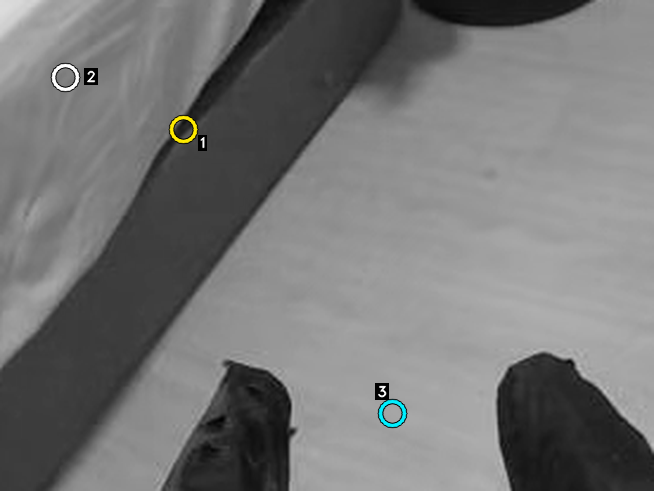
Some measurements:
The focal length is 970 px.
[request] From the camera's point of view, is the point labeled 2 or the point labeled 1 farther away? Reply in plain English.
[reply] It's the point labeled 1.
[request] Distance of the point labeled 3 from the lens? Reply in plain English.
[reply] Somewhere near 40.8 inches.
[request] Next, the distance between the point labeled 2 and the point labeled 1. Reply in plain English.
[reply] I get 8.9 inches.
